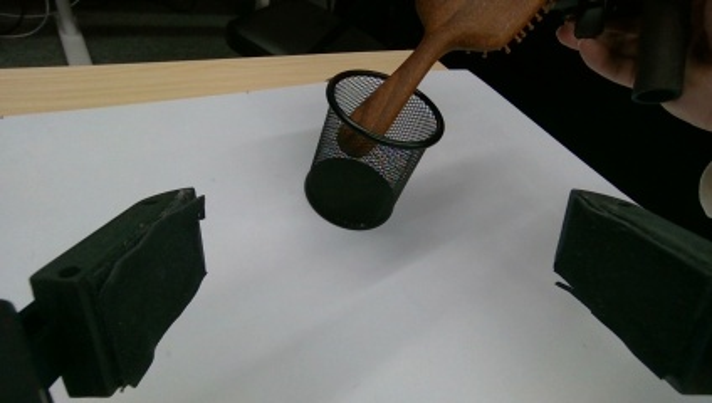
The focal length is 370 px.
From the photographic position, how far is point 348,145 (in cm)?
25.1

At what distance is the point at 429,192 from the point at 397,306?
0.137m

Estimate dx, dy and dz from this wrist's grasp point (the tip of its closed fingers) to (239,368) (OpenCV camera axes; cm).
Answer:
(-7.8, 9.0, 9.8)

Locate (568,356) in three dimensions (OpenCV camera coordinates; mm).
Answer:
(169, 123, 288)

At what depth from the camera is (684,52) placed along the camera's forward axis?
22.3 cm

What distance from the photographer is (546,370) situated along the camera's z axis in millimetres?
274

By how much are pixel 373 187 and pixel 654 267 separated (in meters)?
0.212

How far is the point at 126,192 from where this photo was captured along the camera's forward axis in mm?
265

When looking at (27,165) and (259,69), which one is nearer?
(27,165)

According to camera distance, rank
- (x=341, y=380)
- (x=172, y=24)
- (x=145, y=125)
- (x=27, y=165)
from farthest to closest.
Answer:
(x=172, y=24) > (x=145, y=125) > (x=27, y=165) > (x=341, y=380)

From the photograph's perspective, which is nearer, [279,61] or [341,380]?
[341,380]

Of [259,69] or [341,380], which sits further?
[259,69]

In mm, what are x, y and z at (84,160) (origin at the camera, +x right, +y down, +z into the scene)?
(-204, -31, 271)

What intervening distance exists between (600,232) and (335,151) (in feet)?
0.662

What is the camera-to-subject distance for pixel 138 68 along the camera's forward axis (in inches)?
15.39

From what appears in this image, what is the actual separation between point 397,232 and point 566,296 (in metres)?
0.168

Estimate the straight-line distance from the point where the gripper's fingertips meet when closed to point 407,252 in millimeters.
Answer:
201

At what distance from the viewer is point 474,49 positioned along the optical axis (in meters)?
0.251

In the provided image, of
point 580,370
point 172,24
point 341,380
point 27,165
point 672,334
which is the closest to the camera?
point 672,334

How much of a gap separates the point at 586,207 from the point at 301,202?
24.8 centimetres

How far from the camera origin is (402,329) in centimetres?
26.0

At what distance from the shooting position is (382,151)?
245mm

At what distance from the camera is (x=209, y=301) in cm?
23.2

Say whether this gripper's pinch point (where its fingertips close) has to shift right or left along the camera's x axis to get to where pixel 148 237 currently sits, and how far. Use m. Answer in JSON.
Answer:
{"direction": "left", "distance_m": 0.049}

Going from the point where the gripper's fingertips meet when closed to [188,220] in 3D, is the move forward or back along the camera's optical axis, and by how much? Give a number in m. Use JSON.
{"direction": "back", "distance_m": 0.031}

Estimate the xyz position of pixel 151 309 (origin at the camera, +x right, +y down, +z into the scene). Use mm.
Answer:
(-40, 21, 70)

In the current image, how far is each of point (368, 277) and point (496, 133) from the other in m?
0.316
